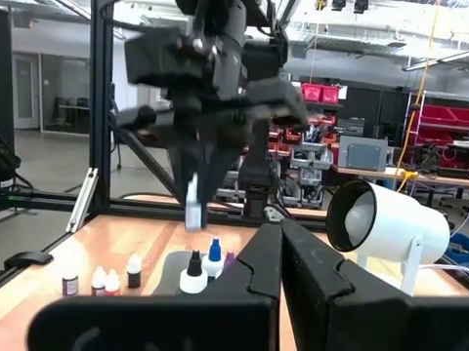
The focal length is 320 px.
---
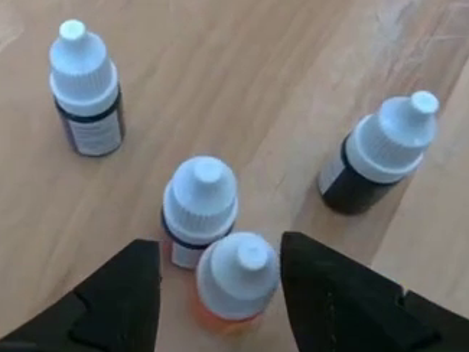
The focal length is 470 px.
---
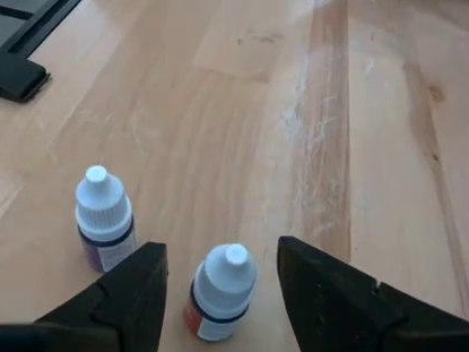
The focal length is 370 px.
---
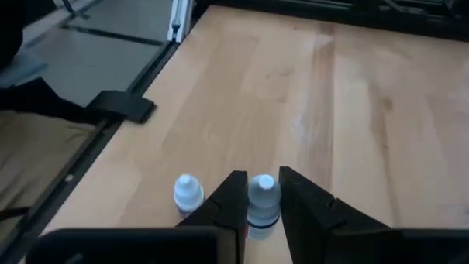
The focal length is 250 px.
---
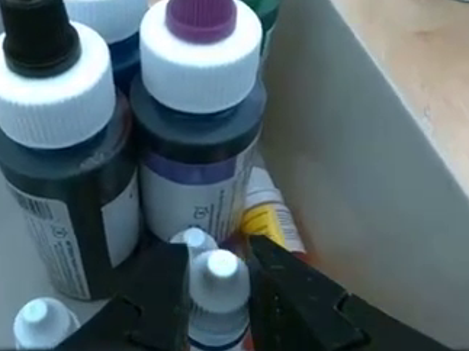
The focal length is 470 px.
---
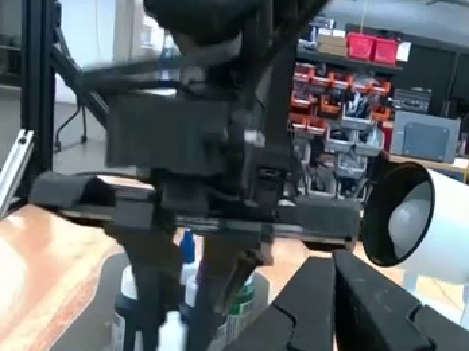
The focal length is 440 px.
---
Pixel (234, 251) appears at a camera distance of twenty-two centimetres.
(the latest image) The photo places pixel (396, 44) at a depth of two hundred sixteen centimetres.
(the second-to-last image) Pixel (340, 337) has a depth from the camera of six centimetres.
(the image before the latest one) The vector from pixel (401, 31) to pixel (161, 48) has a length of twenty-two centimetres.
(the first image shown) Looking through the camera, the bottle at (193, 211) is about twenty-eight centimetres away.
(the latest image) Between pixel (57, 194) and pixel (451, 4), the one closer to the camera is pixel (57, 194).
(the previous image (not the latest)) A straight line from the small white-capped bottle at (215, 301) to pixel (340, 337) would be four centimetres long.
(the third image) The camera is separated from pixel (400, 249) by sixteen centimetres.
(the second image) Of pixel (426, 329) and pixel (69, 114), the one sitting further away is pixel (69, 114).
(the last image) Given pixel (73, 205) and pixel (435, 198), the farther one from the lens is pixel (435, 198).
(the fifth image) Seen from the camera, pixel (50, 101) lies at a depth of nine centimetres.
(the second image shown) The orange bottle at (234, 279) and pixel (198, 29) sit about eleven centimetres from each other.
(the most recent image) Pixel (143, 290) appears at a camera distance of twenty-four centimetres.
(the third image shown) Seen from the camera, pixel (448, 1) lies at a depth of thirty-two centimetres.
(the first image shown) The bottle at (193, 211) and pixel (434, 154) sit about two hundred ninety-nine centimetres from each other.
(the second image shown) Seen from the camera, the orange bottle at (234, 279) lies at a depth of ten centimetres.
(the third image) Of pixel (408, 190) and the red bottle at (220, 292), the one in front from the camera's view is the red bottle at (220, 292).
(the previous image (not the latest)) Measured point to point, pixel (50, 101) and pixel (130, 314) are four centimetres apart.
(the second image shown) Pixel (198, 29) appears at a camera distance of seventeen centimetres.
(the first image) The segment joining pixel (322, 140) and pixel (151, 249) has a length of one hundred eighty-nine centimetres.
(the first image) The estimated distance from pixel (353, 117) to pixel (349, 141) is two hundred sixty-one centimetres.
